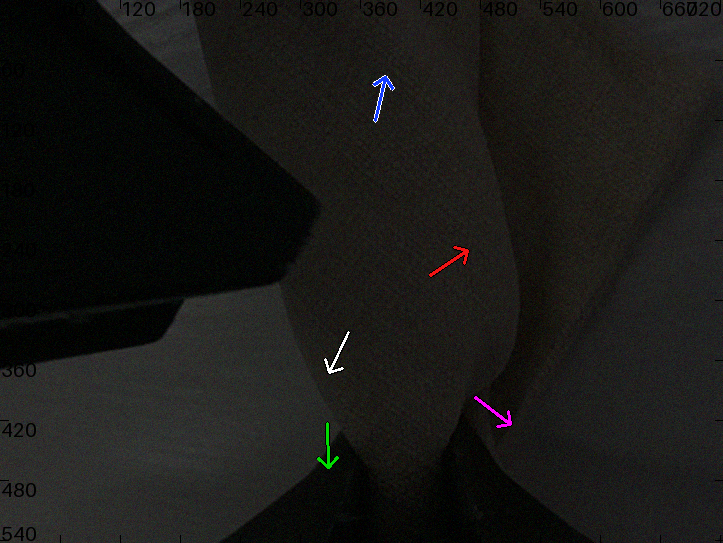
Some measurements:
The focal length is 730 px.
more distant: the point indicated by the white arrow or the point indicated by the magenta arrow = the point indicated by the magenta arrow
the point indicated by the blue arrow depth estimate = 11.3 cm
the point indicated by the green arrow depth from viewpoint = 11.7 cm
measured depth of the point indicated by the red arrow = 11.7 cm
